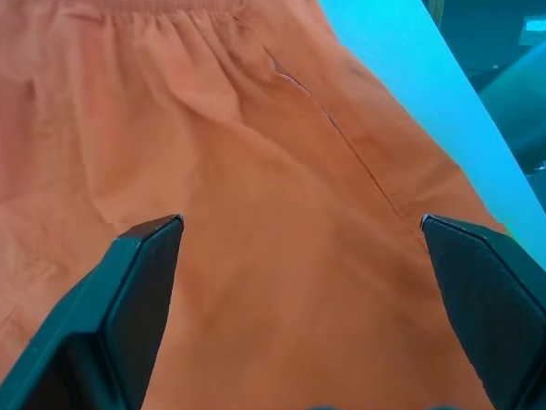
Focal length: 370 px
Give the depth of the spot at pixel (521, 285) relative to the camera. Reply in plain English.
Relative to the camera, the spot at pixel (521, 285) sits at a depth of 6.6 cm.

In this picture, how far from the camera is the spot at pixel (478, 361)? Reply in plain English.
From the viewpoint of this photo, the spot at pixel (478, 361) is 8.0 cm away.

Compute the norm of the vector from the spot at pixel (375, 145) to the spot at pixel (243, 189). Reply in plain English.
The actual distance between the spot at pixel (375, 145) and the spot at pixel (243, 189) is close to 6.3 cm.

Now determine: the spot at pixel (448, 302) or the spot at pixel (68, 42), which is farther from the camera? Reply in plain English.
Of the two, the spot at pixel (448, 302) and the spot at pixel (68, 42), the farther is the spot at pixel (68, 42).

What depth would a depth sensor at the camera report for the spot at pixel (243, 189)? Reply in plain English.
From the viewpoint of this photo, the spot at pixel (243, 189) is 16.3 cm away.

